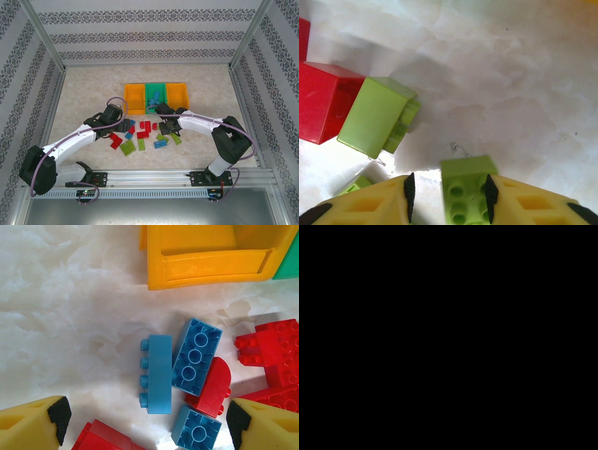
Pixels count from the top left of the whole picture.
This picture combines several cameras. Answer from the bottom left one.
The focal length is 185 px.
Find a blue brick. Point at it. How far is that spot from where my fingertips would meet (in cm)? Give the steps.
Where the fingertips would meet: pixel (147, 406), depth ~ 9.4 cm
Blue brick: pixel (156, 373), depth ~ 14.8 cm
Forward = object depth - fingertip depth = 14.8 - 9.4 = 5.4 cm
Right of the fingertips ~ 0.8 cm
Down from the fingertips ~ -0.6 cm
Distance = sqrt(forward**2 + right**2 + down**2) = sqrt(5.4**2 + 0.8**2 + (-0.6)**2) = 5.5 cm
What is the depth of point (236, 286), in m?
0.200
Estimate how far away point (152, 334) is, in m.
0.184
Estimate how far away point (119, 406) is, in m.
0.173
